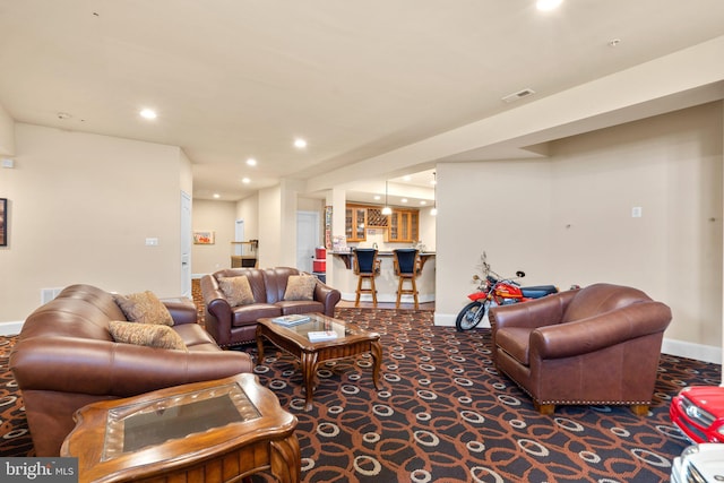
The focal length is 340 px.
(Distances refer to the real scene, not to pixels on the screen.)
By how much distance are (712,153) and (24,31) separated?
6254mm

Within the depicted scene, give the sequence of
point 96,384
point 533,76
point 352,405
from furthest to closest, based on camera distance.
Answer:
1. point 533,76
2. point 352,405
3. point 96,384

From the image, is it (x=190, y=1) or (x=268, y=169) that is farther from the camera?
(x=268, y=169)

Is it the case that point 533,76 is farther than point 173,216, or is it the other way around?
point 173,216

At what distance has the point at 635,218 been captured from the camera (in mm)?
4027

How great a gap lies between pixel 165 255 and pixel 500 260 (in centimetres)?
521

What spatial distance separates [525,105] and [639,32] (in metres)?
1.31

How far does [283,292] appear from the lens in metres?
4.65

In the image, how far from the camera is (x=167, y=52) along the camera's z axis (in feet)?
9.14

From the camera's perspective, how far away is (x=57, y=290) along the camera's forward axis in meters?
4.75

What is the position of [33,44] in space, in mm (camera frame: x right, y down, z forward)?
(-2616, -1567, 2693)

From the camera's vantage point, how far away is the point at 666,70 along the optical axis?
9.21ft

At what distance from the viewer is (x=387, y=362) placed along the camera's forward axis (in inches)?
139

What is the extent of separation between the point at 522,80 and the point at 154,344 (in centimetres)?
369

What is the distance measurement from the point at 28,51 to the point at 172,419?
3333 millimetres

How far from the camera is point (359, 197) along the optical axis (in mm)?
9484

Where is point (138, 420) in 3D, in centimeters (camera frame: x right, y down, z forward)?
(-90, 72, 137)

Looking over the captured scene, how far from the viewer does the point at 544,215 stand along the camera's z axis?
492cm

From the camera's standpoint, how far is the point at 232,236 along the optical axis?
12039 millimetres

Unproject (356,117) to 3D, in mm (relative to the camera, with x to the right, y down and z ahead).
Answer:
(-63, -1544, 4199)

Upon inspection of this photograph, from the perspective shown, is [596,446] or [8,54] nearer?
[596,446]

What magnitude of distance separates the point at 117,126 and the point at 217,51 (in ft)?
9.03

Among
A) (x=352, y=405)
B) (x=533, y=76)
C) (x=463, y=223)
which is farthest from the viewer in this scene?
(x=463, y=223)
